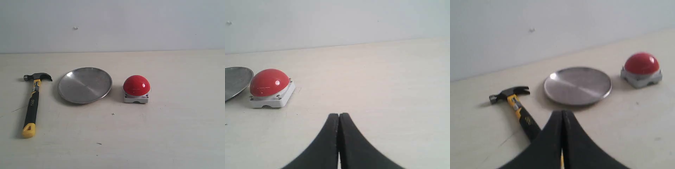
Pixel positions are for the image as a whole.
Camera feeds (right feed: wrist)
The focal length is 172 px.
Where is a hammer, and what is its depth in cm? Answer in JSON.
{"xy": [517, 107], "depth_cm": 43.1}
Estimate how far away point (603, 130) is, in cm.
36.8
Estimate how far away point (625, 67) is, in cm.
51.3
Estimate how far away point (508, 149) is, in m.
0.348
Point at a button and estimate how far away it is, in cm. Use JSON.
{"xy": [642, 68], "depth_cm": 47.3}
